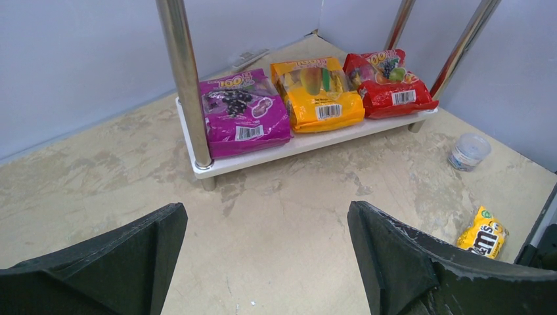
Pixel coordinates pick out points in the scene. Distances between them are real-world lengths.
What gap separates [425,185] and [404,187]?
44 millimetres

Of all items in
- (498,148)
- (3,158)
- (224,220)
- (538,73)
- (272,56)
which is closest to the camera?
(224,220)

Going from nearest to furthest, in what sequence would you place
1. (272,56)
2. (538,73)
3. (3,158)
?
(3,158) < (538,73) < (272,56)

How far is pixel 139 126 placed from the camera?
0.576 meters

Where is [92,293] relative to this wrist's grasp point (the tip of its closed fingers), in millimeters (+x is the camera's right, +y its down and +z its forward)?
(-43, 11, -73)

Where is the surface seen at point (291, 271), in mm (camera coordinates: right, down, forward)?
(14, 165, 417)

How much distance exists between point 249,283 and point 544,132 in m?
0.674

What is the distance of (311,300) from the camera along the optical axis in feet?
1.293

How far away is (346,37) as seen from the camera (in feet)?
2.815

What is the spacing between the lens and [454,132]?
2.101ft

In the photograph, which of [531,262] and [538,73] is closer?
[531,262]

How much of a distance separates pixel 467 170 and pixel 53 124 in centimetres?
82.8

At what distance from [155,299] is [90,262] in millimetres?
48

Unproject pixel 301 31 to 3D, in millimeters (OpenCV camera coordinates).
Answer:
(60, -401, 875)

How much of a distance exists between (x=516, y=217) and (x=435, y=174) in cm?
15.1

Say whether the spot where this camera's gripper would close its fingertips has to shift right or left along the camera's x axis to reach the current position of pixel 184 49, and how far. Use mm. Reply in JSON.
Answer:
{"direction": "left", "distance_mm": 95}

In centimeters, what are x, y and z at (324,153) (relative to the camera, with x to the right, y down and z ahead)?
(8.3, -1.3, 56.9)

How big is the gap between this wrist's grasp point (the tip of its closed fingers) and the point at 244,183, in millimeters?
367

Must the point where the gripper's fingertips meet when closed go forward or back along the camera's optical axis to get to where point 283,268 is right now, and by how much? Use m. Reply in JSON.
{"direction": "forward", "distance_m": 0.271}

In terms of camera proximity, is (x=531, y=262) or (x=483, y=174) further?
(x=483, y=174)

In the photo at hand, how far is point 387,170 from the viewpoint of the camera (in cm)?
55.4

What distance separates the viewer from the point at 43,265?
0.068 metres

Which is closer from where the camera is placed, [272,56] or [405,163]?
[405,163]

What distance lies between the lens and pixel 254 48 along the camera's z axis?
78.5cm

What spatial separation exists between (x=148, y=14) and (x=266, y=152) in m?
0.367

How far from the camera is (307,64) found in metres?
0.522

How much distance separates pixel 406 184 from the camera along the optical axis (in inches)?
21.12
